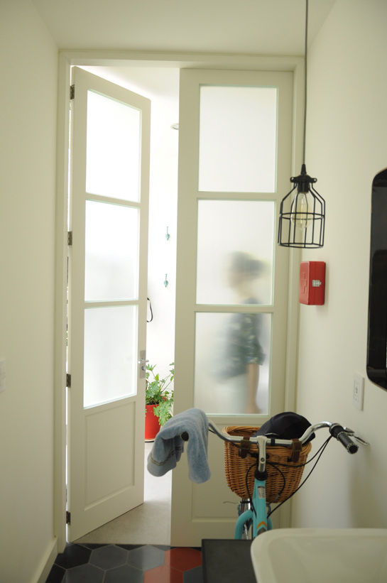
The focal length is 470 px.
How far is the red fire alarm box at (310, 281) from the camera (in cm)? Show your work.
Opposite edges: (313, 261), (311, 305)
Actual size ≈ 19.3 cm
Size in the image = √((313 − 311)² + (305 − 261)²) = 44 px
Depth = focal length × actual size / size in the image = 470 × 19.3 / 44 = 206.2 cm
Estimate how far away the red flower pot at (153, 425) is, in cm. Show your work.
Opposite edges: (153, 404), (152, 441)
Actual size ≈ 33.4 cm
Size in the image = √((153 − 152)² + (441 − 404)²) = 37 px
Depth = focal length × actual size / size in the image = 470 × 33.4 / 37 = 424.3 cm
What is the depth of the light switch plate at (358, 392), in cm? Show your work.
Opposite edges: (359, 374), (357, 409)
Actual size ≈ 12.0 cm
Size in the image = √((359 − 357)² + (409 − 374)²) = 35 px
Depth = focal length × actual size / size in the image = 470 × 12.0 / 35 = 161.1 cm
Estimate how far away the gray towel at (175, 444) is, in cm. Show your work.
Opposite edges: (196, 408), (196, 483)
Actual size ≈ 25.3 cm
Size in the image = 483 − 408 = 75 px
Depth = focal length × actual size / size in the image = 470 × 25.3 / 75 = 158.5 cm
